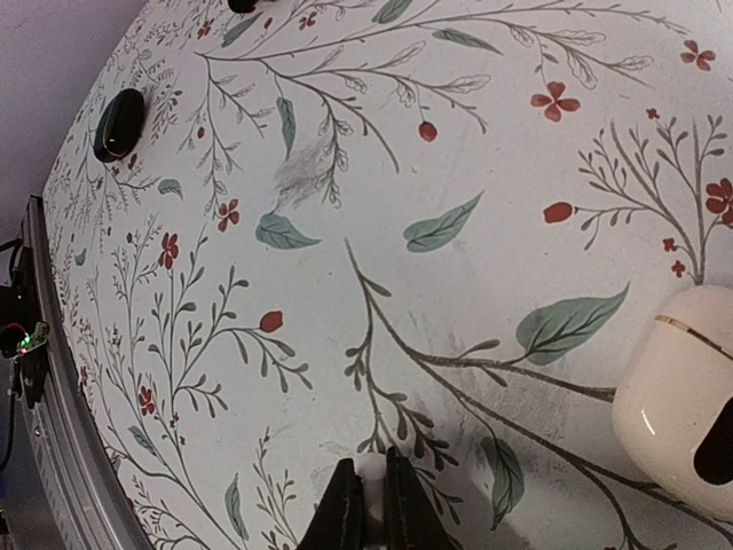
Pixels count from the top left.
[request] Find the distance between the surface at (67,178) and the surface at (112,112).
A. 6.4in
B. 13.4in
C. 3.0in
D. 1.4in
[reply] A
[request] Give me the depth of the surface at (552,108).
A. 4.0in
B. 1.9in
C. 0.9in
D. 0.4in
[reply] A
[request] Give the depth of the surface at (67,178) relative to the camera.
A. 5.8in
B. 12.2in
C. 53.4in
D. 25.5in
[reply] B
[request] Ranking the surface at (112,112) and the surface at (591,101) by distance from the camera, which comes out farther?
A. the surface at (112,112)
B. the surface at (591,101)
[reply] A
[request] Is the gap between the camera and the surface at (444,229) smaller than 2.8in?
A. Yes
B. No
[reply] B
